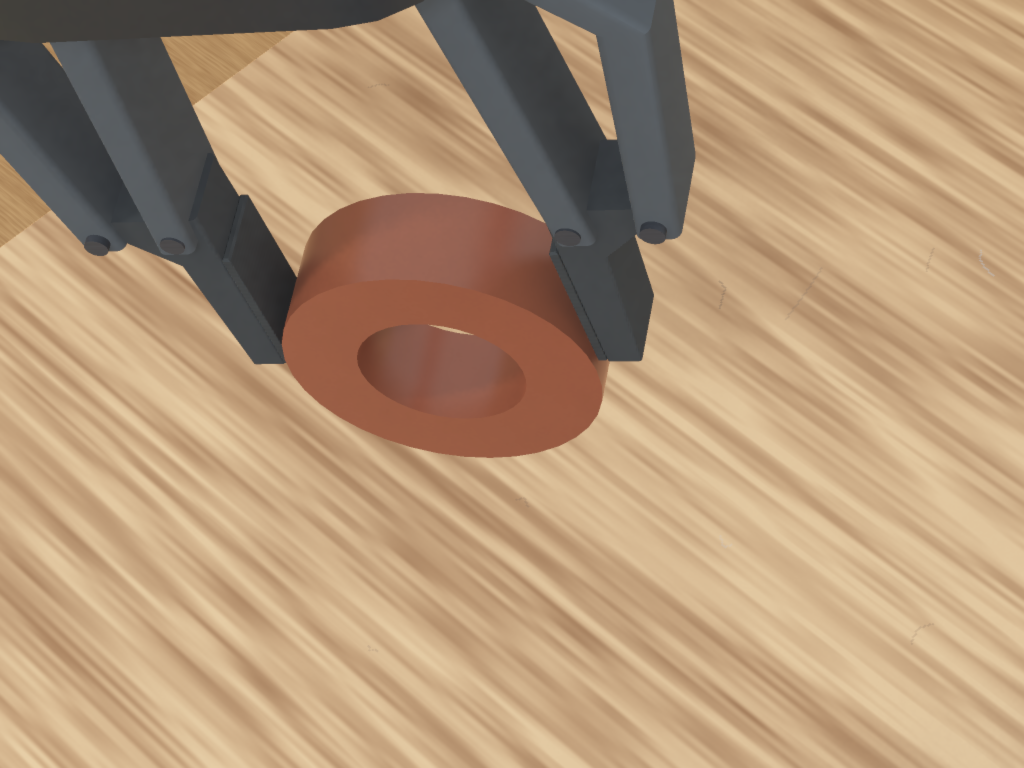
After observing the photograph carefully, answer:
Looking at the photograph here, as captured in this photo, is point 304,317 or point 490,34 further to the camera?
point 304,317

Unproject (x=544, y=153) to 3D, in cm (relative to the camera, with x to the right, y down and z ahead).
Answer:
(0.5, -3.8, 48.8)

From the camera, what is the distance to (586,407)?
1.820 ft

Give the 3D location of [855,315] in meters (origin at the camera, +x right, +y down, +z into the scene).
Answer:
(0.098, -0.020, 0.854)

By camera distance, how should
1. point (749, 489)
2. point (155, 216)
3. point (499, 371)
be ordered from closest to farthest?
point (155, 216) < point (499, 371) < point (749, 489)

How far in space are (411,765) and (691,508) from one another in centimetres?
10.7

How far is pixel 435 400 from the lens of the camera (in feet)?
1.86

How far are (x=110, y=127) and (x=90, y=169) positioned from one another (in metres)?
0.03

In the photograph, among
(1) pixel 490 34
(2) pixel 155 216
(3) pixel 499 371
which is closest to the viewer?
(1) pixel 490 34

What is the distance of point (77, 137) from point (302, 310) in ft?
0.17

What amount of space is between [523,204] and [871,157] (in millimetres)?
105

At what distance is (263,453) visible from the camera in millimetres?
849

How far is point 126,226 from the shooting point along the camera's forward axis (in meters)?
0.53

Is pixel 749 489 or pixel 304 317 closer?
pixel 304 317

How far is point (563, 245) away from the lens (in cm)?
50.9

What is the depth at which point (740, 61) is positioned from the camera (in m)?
0.92

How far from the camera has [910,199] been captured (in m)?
0.88

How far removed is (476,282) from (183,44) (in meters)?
1.80

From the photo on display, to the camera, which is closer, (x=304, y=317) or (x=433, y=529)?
(x=304, y=317)

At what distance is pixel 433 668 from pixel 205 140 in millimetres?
290

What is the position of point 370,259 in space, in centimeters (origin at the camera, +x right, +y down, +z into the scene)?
(-2.5, -2.2, 53.4)

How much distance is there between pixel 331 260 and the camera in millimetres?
541

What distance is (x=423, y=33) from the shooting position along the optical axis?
945 millimetres
